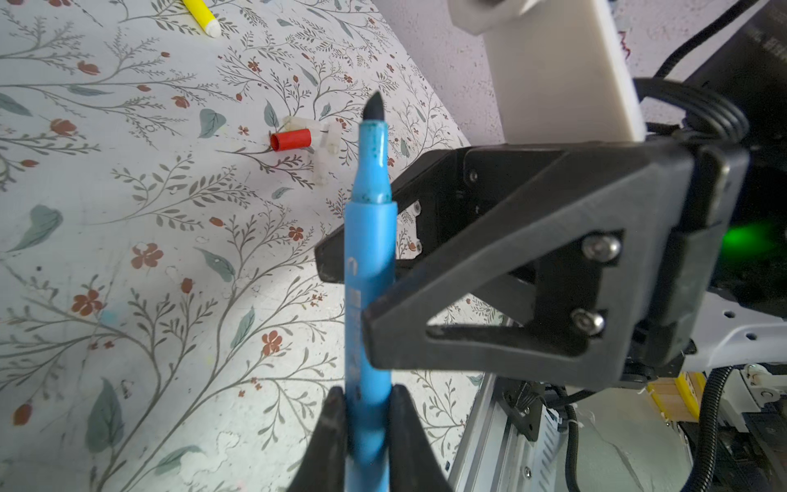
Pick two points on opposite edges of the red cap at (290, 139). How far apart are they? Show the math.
Actual size: about 4.0 cm
Edge pixels: (270, 143), (311, 137)
Size in the image = sqrt((311 - 270)^2 + (143 - 137)^2) = 41 px
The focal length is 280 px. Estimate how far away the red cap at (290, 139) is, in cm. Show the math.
Distance from the camera = focal length * actual size / size in the image = 280 * 4.0 / 41 = 27.3 cm
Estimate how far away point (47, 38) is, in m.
0.191
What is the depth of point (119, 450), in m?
0.140
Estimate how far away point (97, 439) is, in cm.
13.7
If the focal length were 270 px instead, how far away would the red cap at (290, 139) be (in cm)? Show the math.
Distance from the camera = focal length * actual size / size in the image = 270 * 4.0 / 41 = 26.3 cm
